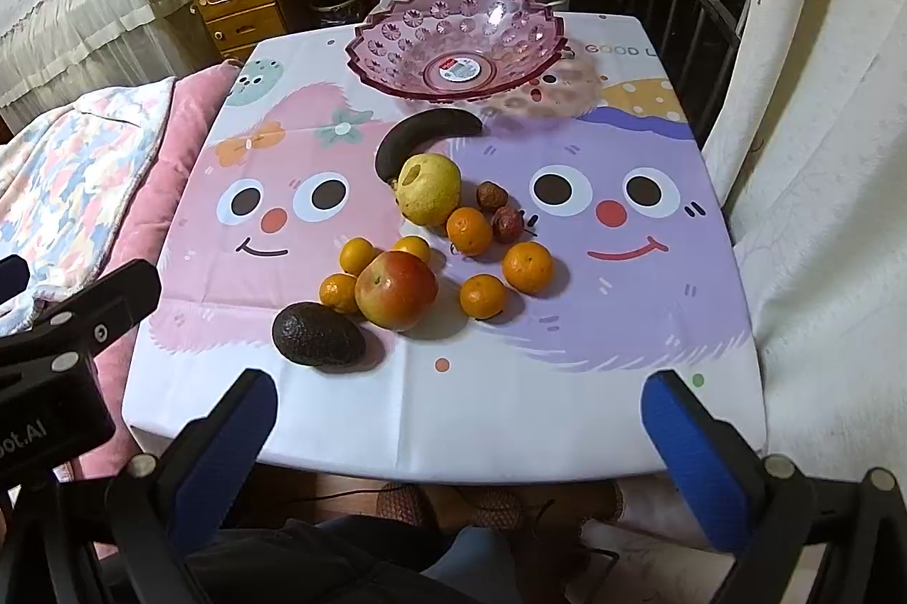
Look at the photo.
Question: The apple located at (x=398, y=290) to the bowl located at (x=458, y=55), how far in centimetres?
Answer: 38.3 centimetres.

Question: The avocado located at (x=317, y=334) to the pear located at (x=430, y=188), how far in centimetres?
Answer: 16.0 centimetres.

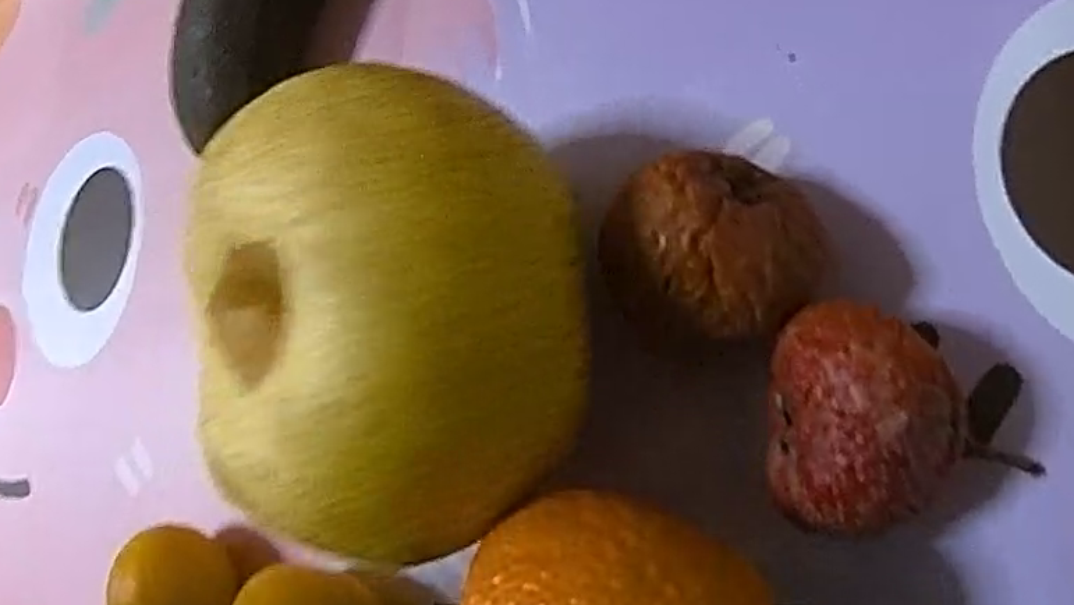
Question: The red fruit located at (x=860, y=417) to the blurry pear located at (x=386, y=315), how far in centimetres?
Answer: 5.9 centimetres.

